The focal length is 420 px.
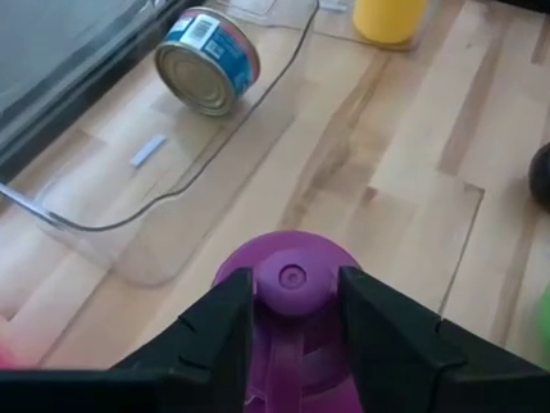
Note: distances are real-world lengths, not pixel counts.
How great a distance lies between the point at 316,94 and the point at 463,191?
0.536 feet

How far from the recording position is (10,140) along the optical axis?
13.88 inches

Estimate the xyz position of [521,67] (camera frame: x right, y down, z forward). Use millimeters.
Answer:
(252, -143, 432)

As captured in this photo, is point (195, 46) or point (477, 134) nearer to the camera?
point (195, 46)

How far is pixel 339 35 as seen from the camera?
457 mm

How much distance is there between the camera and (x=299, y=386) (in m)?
0.101

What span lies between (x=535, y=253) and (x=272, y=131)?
0.234 meters

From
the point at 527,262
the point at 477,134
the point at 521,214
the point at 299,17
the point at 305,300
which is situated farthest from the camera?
the point at 299,17

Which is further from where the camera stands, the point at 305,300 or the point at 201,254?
the point at 201,254

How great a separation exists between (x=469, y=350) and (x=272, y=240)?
68 millimetres

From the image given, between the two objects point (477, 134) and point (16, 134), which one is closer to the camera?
point (16, 134)

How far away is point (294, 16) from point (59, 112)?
0.277m

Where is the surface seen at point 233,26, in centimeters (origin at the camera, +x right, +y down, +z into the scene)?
(-3.4, -14.6, 33.5)

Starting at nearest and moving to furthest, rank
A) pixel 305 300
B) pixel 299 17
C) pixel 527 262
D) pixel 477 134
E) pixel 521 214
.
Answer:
pixel 305 300, pixel 527 262, pixel 521 214, pixel 477 134, pixel 299 17

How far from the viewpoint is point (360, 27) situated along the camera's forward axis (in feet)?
1.456

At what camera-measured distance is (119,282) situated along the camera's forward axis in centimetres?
30.3

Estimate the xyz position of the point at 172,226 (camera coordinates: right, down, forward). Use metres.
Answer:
(-0.082, 0.016, 0.329)

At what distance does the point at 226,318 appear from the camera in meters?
0.074

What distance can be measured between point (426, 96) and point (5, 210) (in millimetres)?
394

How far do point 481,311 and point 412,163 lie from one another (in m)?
0.133

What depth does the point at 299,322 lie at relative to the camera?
0.348 ft

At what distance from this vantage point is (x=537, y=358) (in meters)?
0.277

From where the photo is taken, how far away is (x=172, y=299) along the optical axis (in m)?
0.297
